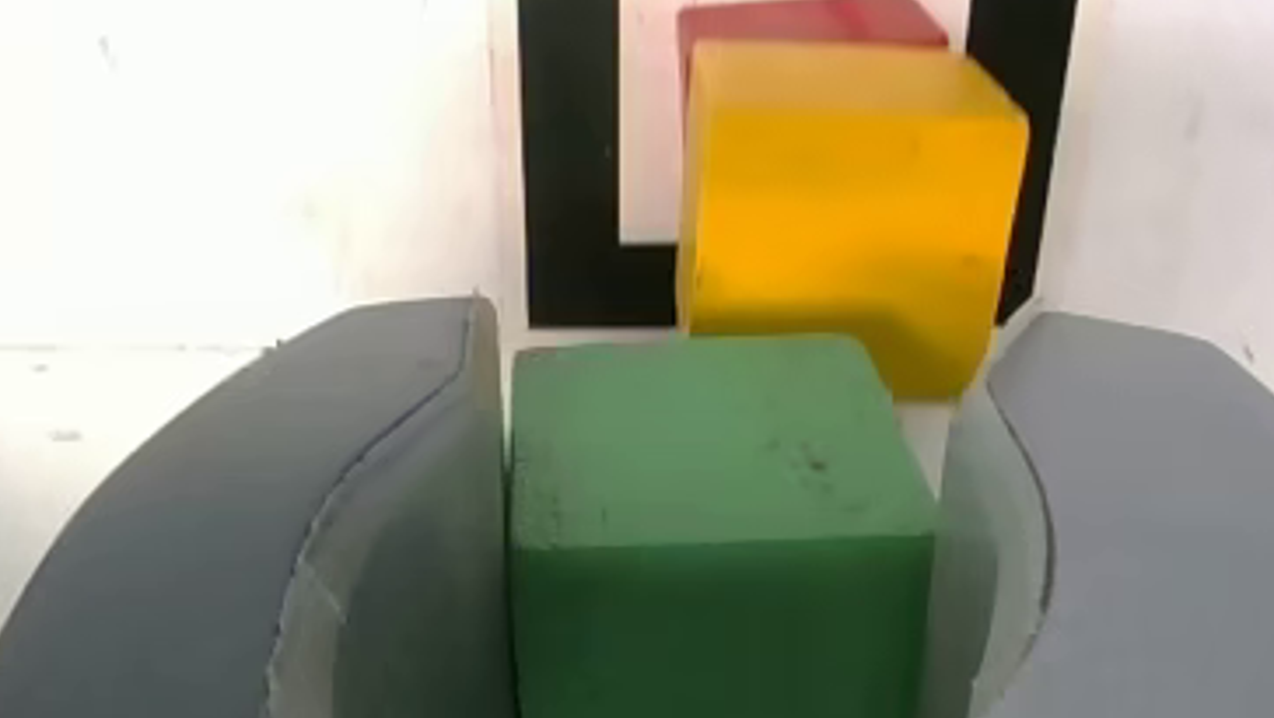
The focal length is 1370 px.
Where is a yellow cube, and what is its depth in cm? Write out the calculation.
Pixel: (855, 173)
Edge pixels: (684, 205), (1008, 230)
Span in the image = sqrt((1008 - 684)**2 + (230 - 205)**2) = 325 px
Actual span ~ 3.9 cm
Distance = focal length * actual span / span in the image = 1370 * 3.9 / 325 = 16.4 cm
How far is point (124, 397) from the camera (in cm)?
29.0
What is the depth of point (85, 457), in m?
0.299
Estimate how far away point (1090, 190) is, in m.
0.252
